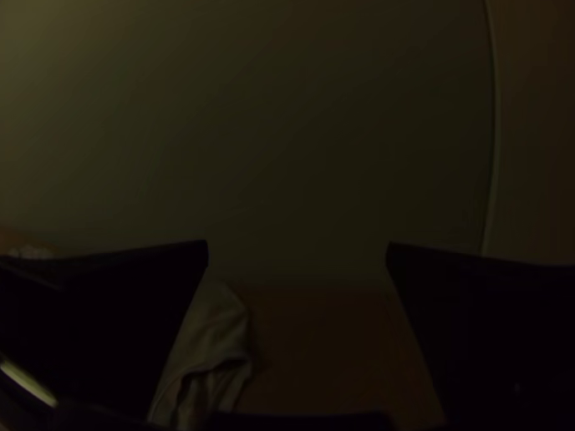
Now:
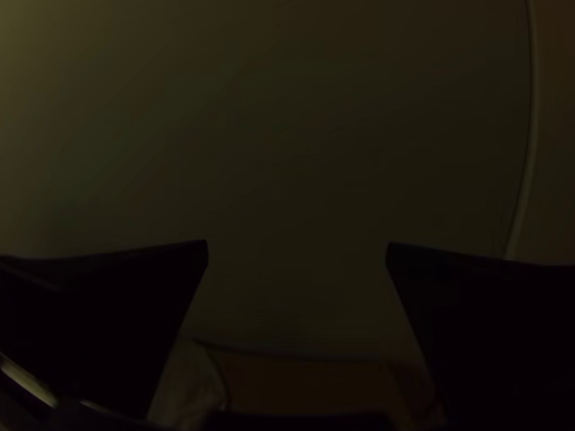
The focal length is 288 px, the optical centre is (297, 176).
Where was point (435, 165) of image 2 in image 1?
[410, 114]
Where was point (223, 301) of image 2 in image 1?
[242, 238]
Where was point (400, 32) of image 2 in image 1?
[372, 16]
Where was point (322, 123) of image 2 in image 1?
[317, 83]
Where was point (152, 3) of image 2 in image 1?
[181, 2]
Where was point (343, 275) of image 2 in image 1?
[344, 207]
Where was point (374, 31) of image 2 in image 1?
[352, 16]
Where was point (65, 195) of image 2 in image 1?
[101, 157]
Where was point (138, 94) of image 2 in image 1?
[172, 69]
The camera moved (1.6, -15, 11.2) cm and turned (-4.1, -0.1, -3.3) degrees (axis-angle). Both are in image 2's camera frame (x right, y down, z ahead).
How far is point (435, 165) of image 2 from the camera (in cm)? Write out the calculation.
In image 1: (410, 114)
Lens distortion: too large to triangulate
Estimated depth ≈ 48.2 cm
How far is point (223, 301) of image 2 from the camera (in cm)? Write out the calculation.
In image 1: (242, 238)
Lens distortion: too large to triangulate
Estimated depth ≈ 48.2 cm
